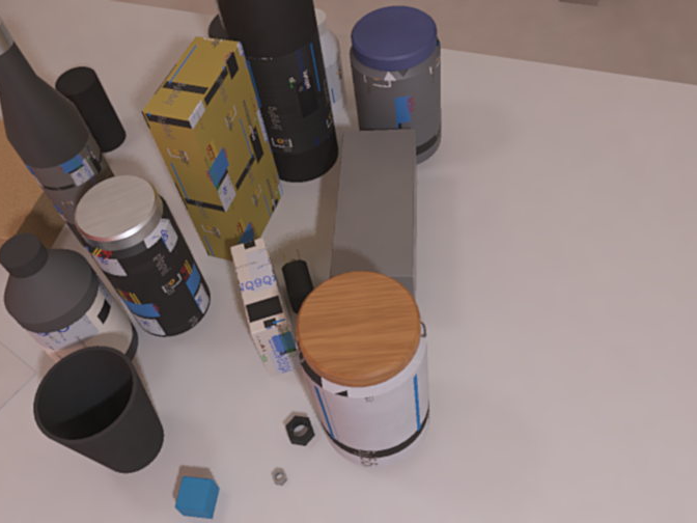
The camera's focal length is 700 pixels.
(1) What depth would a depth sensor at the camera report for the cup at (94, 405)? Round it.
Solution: 53 cm
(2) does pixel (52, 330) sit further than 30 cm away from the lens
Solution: yep
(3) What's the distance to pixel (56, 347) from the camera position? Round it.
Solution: 53 cm
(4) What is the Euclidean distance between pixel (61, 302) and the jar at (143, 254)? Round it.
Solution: 7 cm
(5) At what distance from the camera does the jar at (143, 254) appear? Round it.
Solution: 50 cm
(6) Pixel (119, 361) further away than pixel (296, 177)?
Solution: nope
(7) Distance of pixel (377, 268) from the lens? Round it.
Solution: 53 cm
